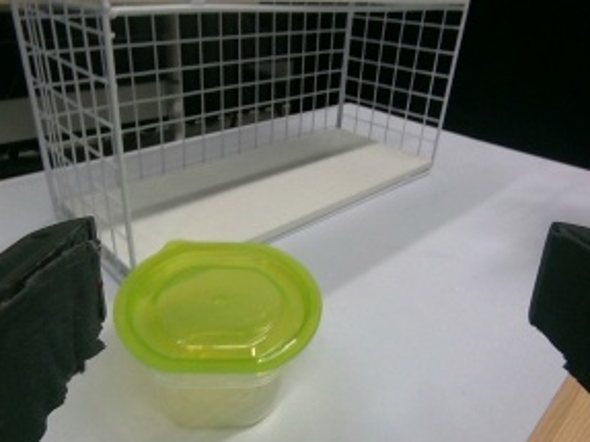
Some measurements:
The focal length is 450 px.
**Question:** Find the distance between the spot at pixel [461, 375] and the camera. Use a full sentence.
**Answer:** Judging by eye, the spot at pixel [461, 375] is 10.9 inches from the camera.

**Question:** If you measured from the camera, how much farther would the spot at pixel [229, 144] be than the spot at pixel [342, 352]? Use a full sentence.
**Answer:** Behind the spot at pixel [342, 352], at a greater camera distance, sits the spot at pixel [229, 144], by 11.0 inches.

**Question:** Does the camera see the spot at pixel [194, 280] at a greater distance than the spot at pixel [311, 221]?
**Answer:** no

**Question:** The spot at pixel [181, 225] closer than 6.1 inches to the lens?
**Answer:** no

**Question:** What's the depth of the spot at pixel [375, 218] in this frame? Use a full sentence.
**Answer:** Judging by eye, the spot at pixel [375, 218] is 17.6 inches from the camera.

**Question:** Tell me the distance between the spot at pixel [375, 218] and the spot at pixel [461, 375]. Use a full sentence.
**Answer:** The spot at pixel [375, 218] and the spot at pixel [461, 375] are 7.7 inches apart.

